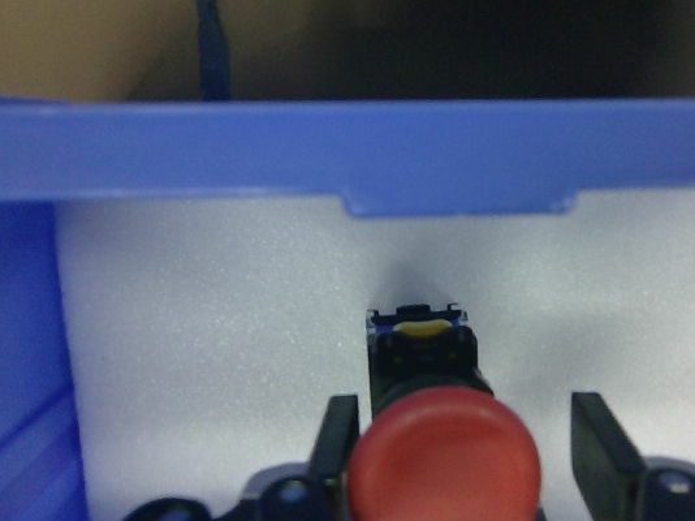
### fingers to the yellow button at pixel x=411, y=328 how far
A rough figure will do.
3cm

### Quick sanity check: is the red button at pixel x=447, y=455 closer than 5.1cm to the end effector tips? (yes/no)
yes

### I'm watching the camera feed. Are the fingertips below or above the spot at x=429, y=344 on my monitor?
below

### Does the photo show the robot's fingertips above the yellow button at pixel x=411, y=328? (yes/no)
no

